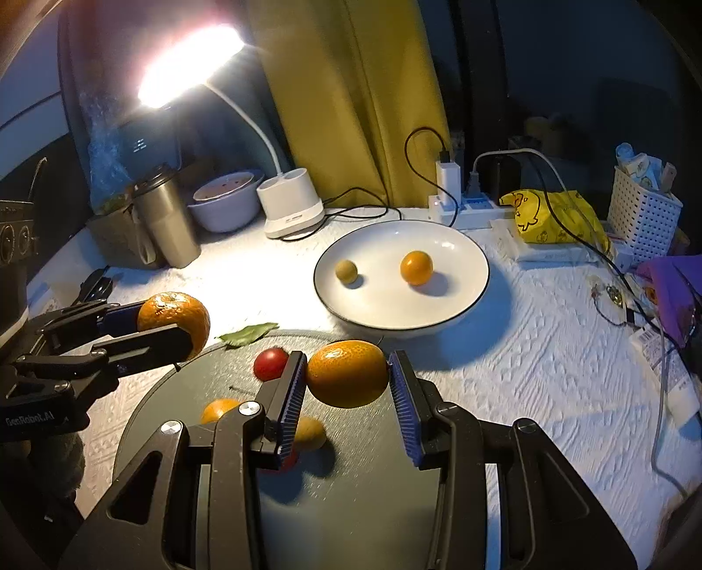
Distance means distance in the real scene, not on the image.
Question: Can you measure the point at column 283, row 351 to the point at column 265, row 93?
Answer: Best guess: 40.8 cm.

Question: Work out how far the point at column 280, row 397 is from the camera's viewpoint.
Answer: The point at column 280, row 397 sits about 8.4 cm away.

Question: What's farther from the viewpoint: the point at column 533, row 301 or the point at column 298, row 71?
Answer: The point at column 298, row 71 is deeper.

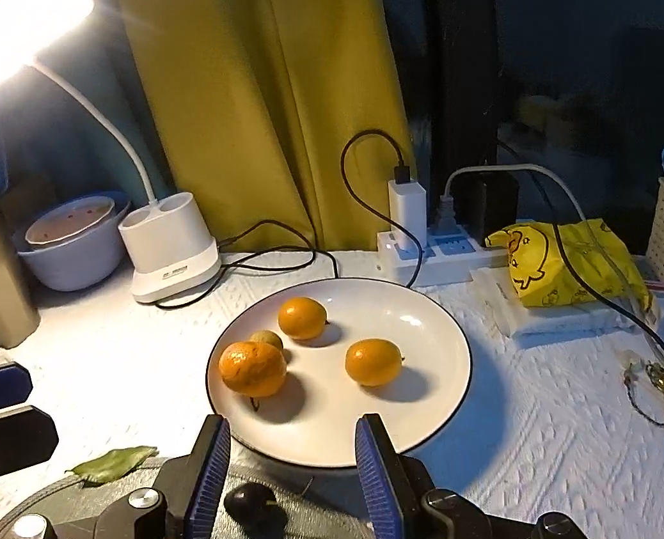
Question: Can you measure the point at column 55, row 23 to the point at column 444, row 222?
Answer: Best guess: 39.3 cm.

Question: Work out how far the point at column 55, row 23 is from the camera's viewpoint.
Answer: The point at column 55, row 23 sits about 19.7 cm away.

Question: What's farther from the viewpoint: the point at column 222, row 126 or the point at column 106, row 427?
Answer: The point at column 222, row 126 is deeper.

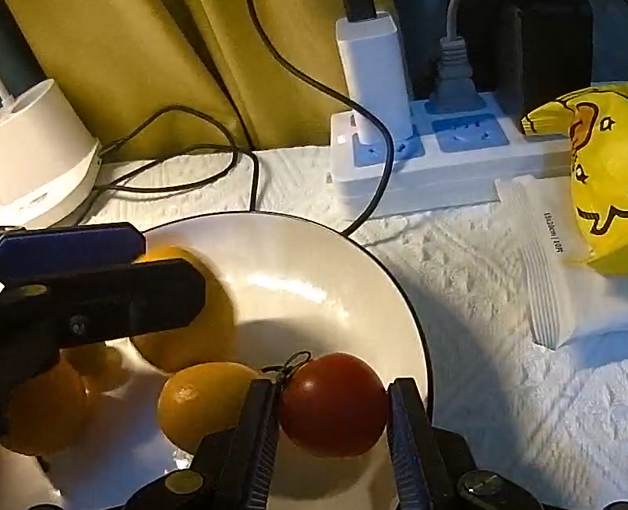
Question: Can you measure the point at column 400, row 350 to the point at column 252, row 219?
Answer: Best guess: 9.0 cm.

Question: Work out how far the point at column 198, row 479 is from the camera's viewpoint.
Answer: The point at column 198, row 479 sits about 7.8 cm away.

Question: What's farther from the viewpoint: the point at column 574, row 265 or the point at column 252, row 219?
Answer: The point at column 252, row 219 is deeper.

